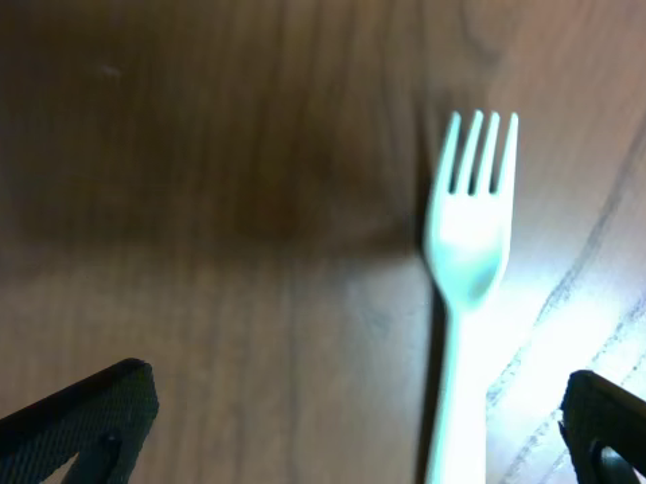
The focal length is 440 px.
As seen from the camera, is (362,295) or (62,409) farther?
(362,295)

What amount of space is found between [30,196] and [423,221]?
118 mm

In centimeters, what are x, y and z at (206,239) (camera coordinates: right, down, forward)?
(-3.5, -0.1, 13.7)

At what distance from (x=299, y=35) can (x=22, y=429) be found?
109 mm

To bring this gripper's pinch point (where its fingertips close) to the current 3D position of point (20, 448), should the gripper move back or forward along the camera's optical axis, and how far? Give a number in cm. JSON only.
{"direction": "back", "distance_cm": 3.0}

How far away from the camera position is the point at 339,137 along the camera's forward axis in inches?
5.07

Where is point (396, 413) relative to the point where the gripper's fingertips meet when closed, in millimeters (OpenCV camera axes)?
(18, 25, 54)

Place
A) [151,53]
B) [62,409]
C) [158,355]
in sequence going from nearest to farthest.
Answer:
[62,409], [151,53], [158,355]

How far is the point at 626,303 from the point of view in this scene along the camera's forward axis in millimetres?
137

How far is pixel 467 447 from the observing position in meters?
0.145

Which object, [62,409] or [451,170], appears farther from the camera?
[451,170]

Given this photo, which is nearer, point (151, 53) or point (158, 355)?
point (151, 53)

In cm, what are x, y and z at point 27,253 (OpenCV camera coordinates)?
(-9.0, 0.3, 14.0)

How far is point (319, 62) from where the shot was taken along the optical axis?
0.124m

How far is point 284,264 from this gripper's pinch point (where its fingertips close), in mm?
55

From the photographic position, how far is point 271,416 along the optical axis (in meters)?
0.150

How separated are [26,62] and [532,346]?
6.92 inches

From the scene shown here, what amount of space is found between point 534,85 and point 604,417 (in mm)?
92

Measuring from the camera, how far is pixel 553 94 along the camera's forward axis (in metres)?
0.123

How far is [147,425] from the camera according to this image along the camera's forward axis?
10.1 cm

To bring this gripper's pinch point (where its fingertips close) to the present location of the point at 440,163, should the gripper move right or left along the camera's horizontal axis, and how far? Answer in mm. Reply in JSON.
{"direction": "right", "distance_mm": 28}

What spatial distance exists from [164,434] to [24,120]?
10.8 cm

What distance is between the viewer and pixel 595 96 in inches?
4.84

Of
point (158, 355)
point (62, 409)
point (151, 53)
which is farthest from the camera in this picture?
point (158, 355)

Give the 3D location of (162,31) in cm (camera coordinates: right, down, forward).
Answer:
(-4.4, -5.9, 12.4)

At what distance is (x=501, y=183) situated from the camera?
0.125 m

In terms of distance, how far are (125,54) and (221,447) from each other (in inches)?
5.05
